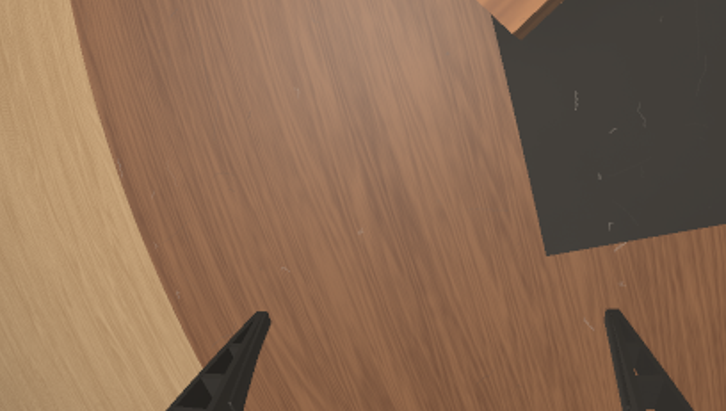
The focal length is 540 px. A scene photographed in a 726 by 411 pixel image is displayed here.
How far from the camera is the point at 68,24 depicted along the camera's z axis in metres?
1.230

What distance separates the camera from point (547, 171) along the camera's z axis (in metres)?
0.234

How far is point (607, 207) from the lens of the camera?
22.8cm

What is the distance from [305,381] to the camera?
312mm

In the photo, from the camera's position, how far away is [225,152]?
0.943ft

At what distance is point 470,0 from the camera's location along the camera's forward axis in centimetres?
22.6

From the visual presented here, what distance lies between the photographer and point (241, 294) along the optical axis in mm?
309

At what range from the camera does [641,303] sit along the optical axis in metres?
0.233

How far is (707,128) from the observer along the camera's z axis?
20.3 centimetres
